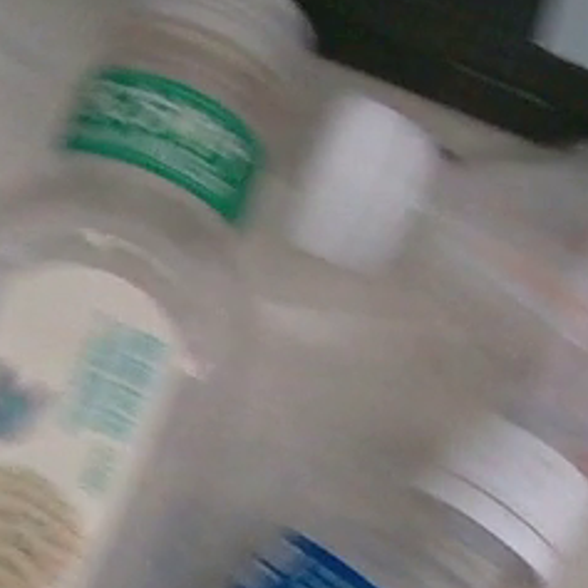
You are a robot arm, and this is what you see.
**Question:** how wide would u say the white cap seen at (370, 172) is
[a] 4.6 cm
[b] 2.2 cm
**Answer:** [b]

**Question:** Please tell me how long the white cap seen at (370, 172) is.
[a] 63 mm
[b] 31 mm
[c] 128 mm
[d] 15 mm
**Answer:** [b]

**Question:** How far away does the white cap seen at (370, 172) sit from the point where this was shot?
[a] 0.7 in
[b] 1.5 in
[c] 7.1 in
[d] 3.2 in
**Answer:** [c]

